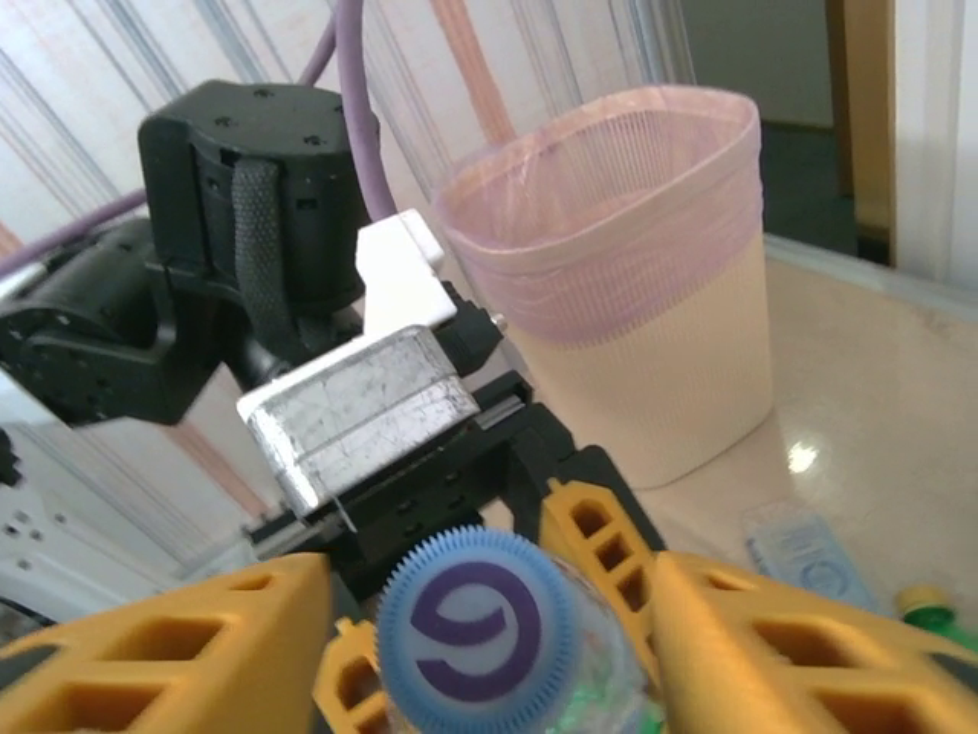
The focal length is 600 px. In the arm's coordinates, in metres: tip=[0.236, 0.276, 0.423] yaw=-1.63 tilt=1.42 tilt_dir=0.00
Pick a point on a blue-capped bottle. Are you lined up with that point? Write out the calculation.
Blue-capped bottle: pixel (497, 643)
Spot straight below the gripper: (489, 580)
Offset right in the image ≈ 0.003 m
Offset up in the image ≈ -0.015 m
Image right, in the arm's axes = (cos(yaw), sin(yaw)) = (cos(-1.63), sin(-1.63)) = (-0.059, -0.998)
Image up, in the arm's axes = (-sin(yaw), cos(yaw)) = (0.998, -0.059)
Move = offset right * image right + offset up * image up = 0.003 * (-0.059, -0.998) + (-0.015) * (0.998, -0.059) = (-0.015, -0.002) m
Target = tip + move = (0.236, 0.276) + (-0.015, -0.002) = (0.221, 0.274) m
Distance to move = sqrt((-0.015)^2 + (-0.002)^2) = 0.015 m
Lined up (within 0.02 m)? 0.015 < 0.02, so yes
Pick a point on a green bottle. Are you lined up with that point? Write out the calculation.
Green bottle: pixel (925, 607)
Spot straight below the gripper: (489, 580)
Offset right in the image ≈ 0.157 m
Offset up in the image ≈ 0.167 m (measured in the arm's xy plane; from this camera angle, the point appears below the landing spot)
Image right, in the arm's axes = (cos(yaw), sin(yaw)) = (cos(-1.63), sin(-1.63)) = (-0.059, -0.998)
Image up, in the arm's axes = (-sin(yaw), cos(yaw)) = (0.998, -0.059)
Move = offset right * image right + offset up * image up = 0.157 * (-0.059, -0.998) + 0.167 * (0.998, -0.059) = (0.157, -0.167) m
Target = tip + move = (0.236, 0.276) + (0.157, -0.167) = (0.393, 0.109) m
Distance to move = sqrt(0.157^2 + (-0.167)^2) = 0.229 m
Lined up (within 0.02 m)? 0.229 >= 0.02, so no
